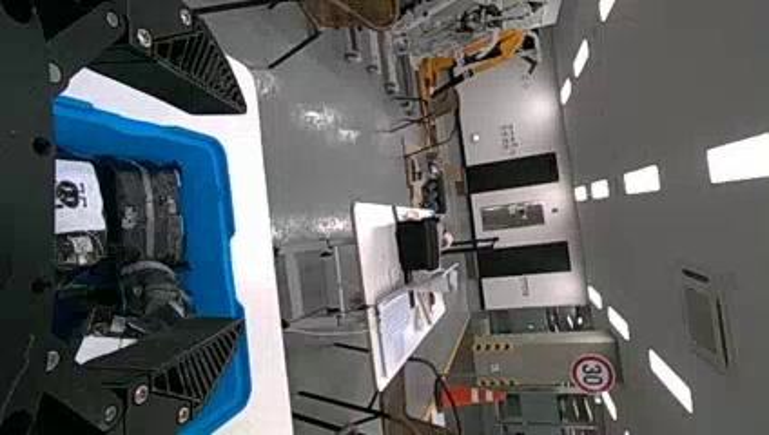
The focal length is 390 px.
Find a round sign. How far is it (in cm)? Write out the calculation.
Location: (593, 374)
Edge pixels: (572, 373), (613, 373)
Apparent size = 613 − 572 = 41 px
True size ≈ 43.2 cm
Distance = focal length × true size ÷ apparent size = 390 × 43.2 ÷ 41 = 410.9 cm
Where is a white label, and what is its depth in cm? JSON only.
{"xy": [80, 194], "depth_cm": 34.5}
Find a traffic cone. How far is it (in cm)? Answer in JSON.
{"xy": [470, 396], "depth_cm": 460.5}
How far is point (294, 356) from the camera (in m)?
2.015
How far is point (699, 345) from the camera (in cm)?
371.7
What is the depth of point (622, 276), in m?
6.189
